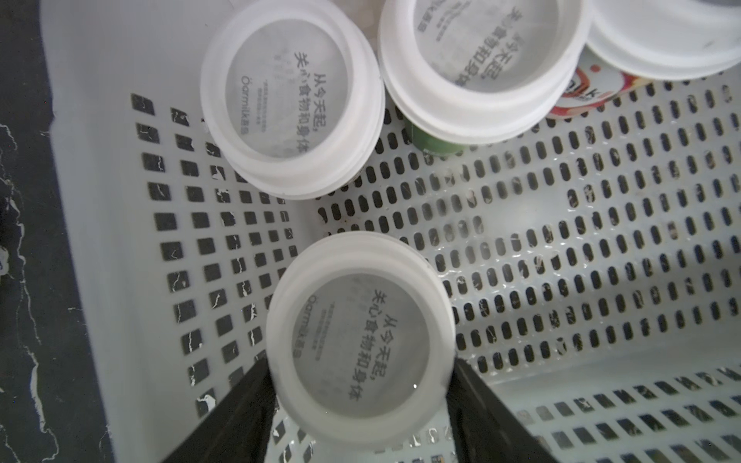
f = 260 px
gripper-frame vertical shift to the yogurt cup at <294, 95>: Up by 8 centimetres.
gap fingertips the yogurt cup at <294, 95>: 10 centimetres.
